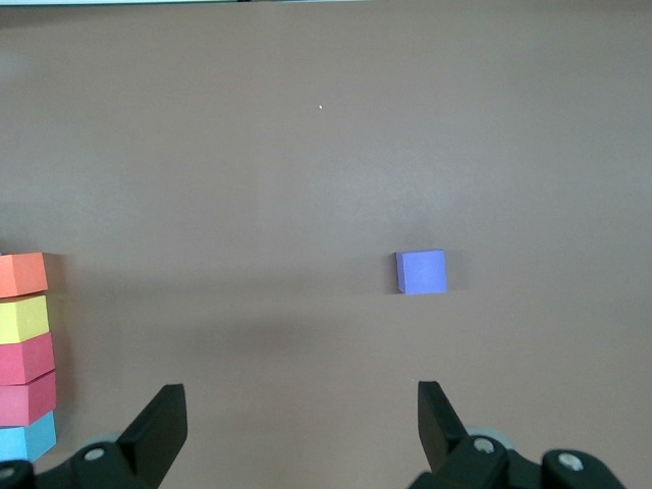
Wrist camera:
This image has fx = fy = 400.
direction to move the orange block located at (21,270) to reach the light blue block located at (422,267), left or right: right
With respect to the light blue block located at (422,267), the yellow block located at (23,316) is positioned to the left in the frame.
